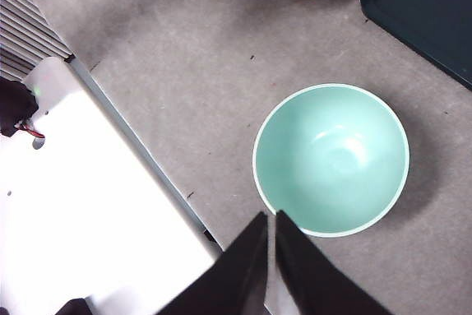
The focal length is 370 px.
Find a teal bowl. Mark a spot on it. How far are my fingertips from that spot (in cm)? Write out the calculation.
Where the fingertips would meet: pixel (272, 223), depth ~ 12.3 cm
Teal bowl: pixel (331, 154), depth ~ 32.9 cm
Forward = object depth - fingertip depth = 32.9 - 12.3 = 20.6 cm
Right of the fingertips ~ 5.4 cm
Down from the fingertips ~ -1.2 cm
Distance = sqrt(forward**2 + right**2 + down**2) = sqrt(20.6**2 + 5.4**2 + (-1.2)**2) = 21.3 cm
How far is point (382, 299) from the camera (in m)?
0.291
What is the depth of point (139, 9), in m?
0.472
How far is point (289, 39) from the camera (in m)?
0.388
